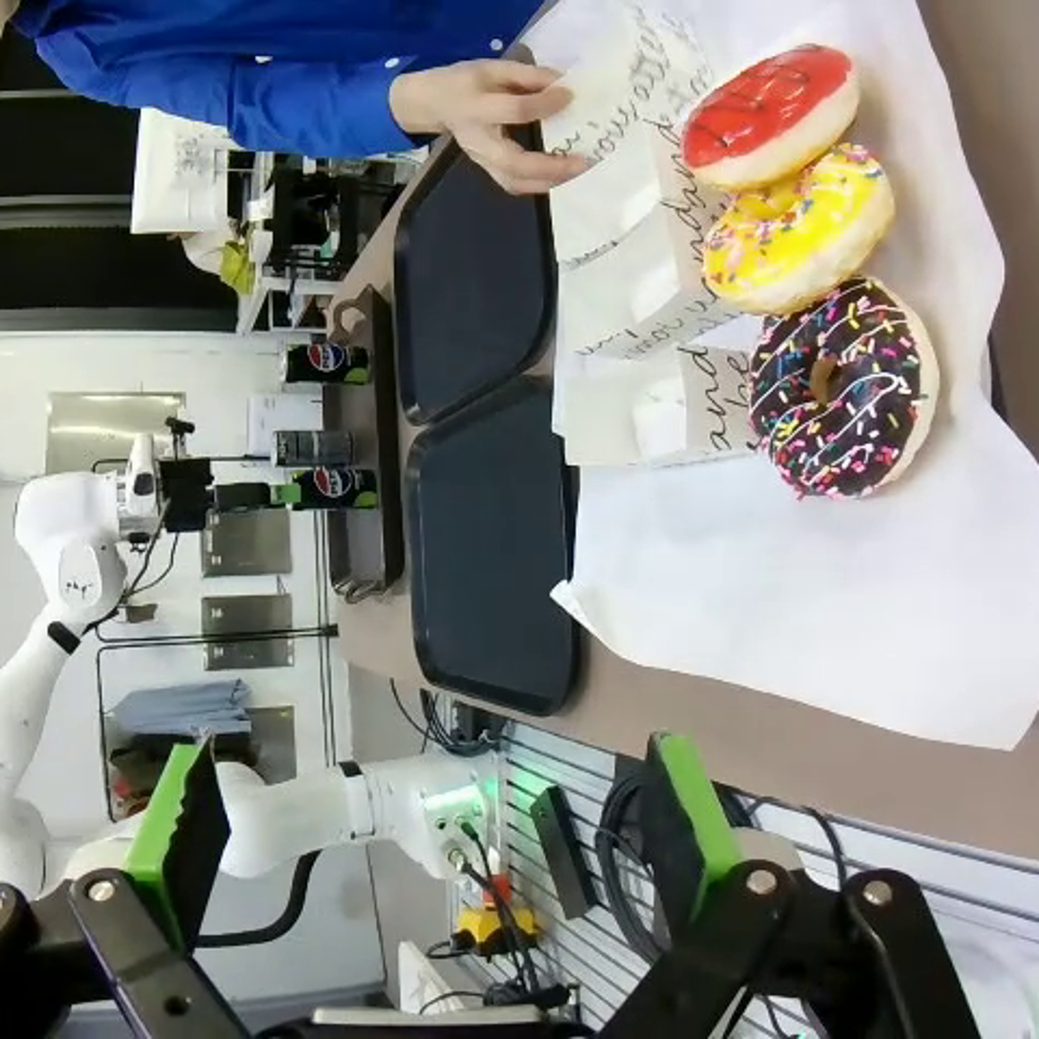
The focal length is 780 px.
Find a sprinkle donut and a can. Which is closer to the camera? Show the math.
Sprinkle donut: pixel (847, 373), depth ≈ 26.2 cm
Can: pixel (321, 362), depth ≈ 99.3 cm
Depths: 26.2 < 99.3
Answer: sprinkle donut
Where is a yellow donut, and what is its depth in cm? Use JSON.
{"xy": [788, 239], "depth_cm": 25.6}
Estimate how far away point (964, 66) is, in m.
0.220
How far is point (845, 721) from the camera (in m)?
0.323
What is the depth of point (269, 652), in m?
4.292
